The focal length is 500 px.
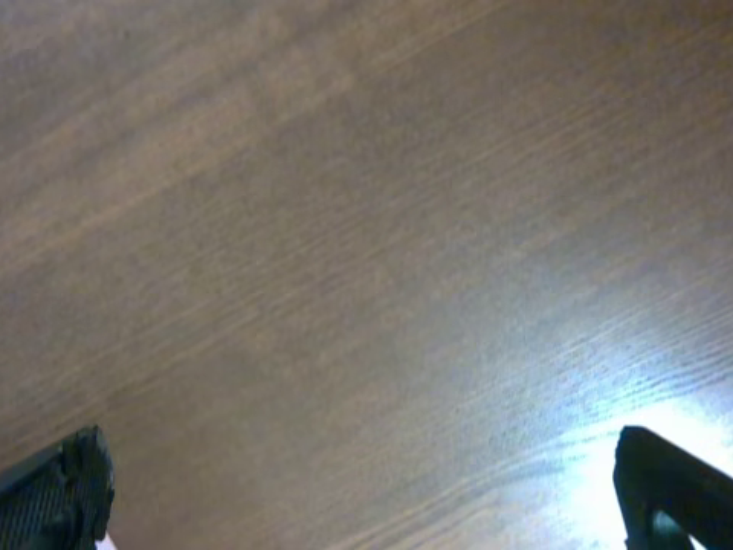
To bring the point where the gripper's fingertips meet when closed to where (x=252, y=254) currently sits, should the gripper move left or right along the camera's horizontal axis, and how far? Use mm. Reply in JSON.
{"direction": "left", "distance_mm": 66}

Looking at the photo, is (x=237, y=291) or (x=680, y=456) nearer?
(x=680, y=456)

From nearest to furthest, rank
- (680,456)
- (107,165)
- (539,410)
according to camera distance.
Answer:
(680,456) < (107,165) < (539,410)

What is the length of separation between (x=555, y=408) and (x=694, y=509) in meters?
0.26

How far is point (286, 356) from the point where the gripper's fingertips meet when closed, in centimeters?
21.4

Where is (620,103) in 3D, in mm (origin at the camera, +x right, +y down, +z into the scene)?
(157, -106, 309)

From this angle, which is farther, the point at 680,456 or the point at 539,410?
the point at 539,410

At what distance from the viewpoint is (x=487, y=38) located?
0.992ft

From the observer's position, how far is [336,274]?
303 mm

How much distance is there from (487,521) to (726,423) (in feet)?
0.54

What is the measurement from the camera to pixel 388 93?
0.985 ft

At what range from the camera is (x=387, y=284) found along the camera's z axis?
305mm

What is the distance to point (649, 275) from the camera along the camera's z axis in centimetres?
31.4

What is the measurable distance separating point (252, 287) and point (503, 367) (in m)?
0.16

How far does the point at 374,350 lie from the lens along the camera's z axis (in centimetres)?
30.7

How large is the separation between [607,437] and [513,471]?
0.207ft

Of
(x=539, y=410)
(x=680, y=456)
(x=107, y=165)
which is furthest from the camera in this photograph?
(x=539, y=410)

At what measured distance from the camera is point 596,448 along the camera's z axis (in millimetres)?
318

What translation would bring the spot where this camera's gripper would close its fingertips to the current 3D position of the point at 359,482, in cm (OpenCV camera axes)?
(-0.1, 9.5, 21.5)

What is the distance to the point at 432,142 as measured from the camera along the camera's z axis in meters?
0.30

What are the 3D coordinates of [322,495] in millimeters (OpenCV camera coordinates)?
(-27, 138, 309)

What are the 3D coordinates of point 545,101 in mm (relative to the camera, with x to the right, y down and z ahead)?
(110, -106, 306)

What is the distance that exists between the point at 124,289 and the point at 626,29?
1.137 ft

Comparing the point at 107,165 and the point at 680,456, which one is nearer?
the point at 680,456

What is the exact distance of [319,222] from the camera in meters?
0.30

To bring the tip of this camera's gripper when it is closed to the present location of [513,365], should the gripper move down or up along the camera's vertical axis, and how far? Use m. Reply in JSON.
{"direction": "down", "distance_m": 0.022}

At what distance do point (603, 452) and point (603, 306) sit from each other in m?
0.09
